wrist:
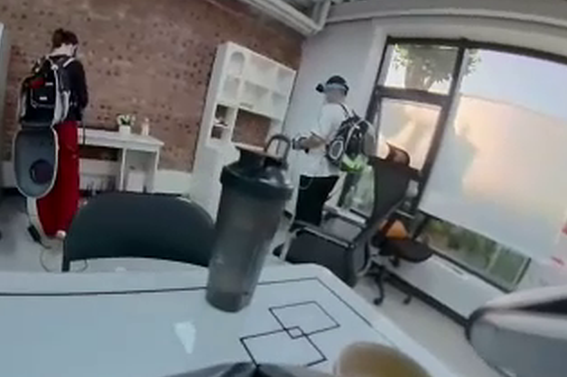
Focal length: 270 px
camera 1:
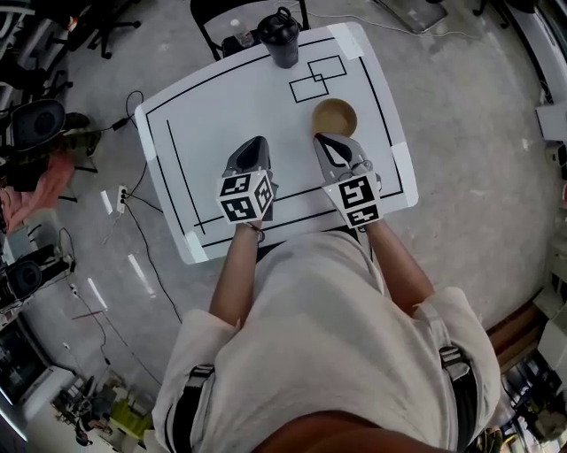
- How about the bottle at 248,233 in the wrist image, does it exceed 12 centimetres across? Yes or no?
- no
